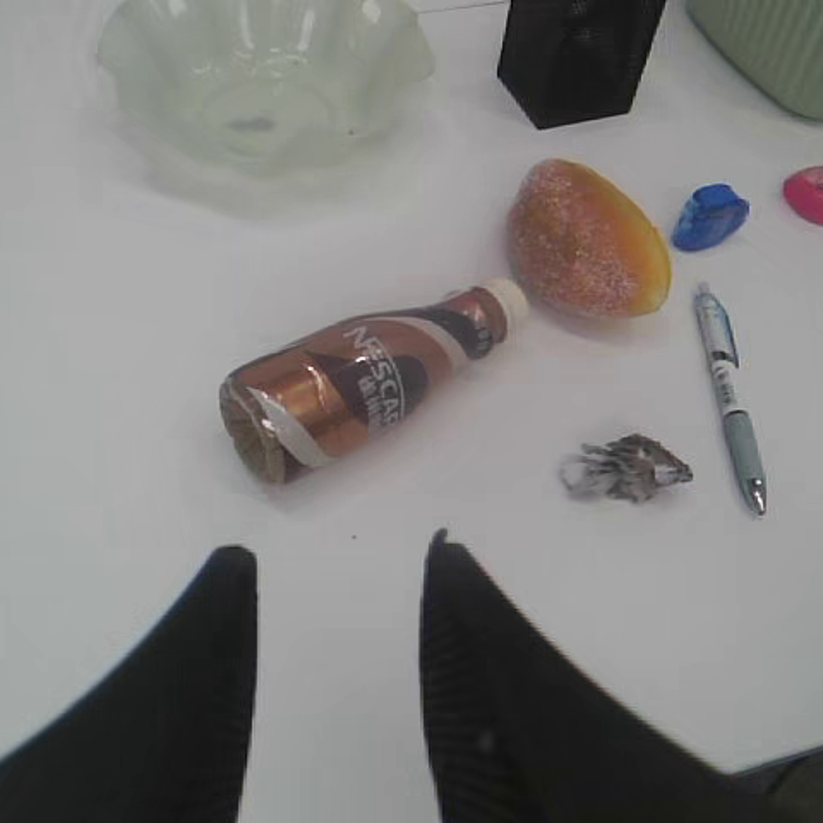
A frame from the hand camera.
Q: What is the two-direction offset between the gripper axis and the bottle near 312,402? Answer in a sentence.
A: It's 0.3 inches to the left and 2.7 inches down in the gripper's frame.
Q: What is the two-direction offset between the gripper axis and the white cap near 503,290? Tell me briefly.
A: Move 3.5 inches to the right and 1.6 inches down.
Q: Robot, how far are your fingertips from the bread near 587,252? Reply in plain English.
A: Straight-line range from the fingertips to the bread near 587,252: 14.3 inches.
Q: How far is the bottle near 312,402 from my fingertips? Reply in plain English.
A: Straight-line range from the fingertips to the bottle near 312,402: 10.0 inches.
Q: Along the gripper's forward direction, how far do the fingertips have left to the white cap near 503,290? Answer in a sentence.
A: Moving straight along its axis, the tool tip reaches the level of the white cap near 503,290 after 12.9 inches.
